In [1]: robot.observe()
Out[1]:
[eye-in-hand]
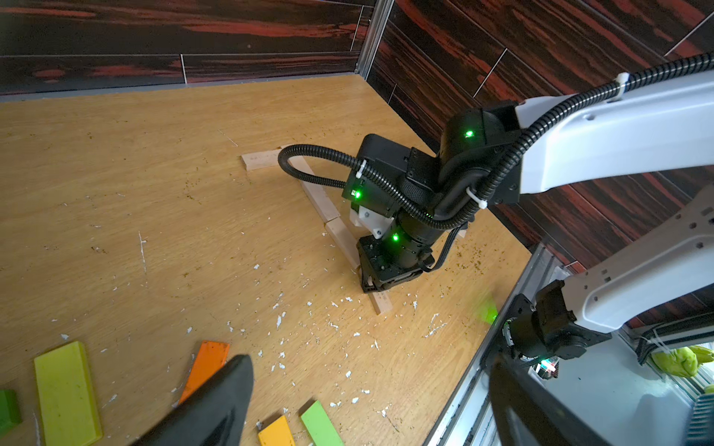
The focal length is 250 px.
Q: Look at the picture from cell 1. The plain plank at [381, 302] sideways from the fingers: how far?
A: Just about 0.026 m right.
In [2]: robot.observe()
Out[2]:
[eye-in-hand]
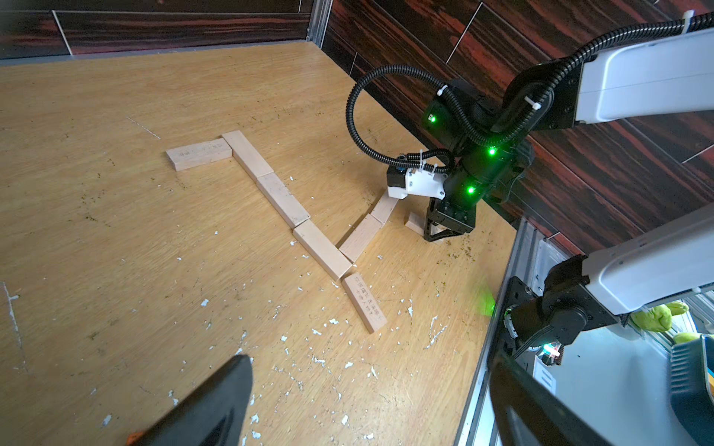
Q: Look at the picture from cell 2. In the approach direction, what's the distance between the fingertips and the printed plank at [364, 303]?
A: 0.191 m in the pointing direction.
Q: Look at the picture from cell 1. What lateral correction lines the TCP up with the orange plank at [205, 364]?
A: 0.176 m left to line up with the orange plank at [205, 364].
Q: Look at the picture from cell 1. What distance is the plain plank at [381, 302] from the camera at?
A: About 0.394 m.
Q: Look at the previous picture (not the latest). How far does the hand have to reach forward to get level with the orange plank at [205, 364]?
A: Around 0.118 m forward.
